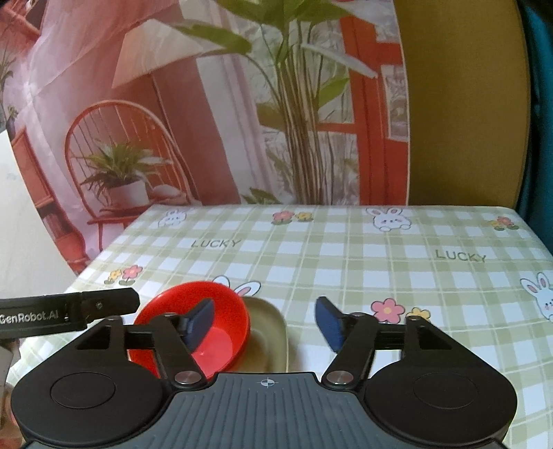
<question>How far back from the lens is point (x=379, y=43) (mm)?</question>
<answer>roughly 325 millimetres</answer>
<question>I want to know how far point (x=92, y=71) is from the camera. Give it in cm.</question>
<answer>roughly 43.6 centimetres</answer>
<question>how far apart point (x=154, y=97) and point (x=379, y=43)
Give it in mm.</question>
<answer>roughly 472 millimetres</answer>
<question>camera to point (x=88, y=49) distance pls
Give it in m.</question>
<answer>roughly 0.396 metres</answer>
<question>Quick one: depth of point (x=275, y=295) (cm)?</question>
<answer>roughly 33.1 centimetres</answer>
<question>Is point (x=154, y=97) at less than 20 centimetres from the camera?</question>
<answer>no</answer>
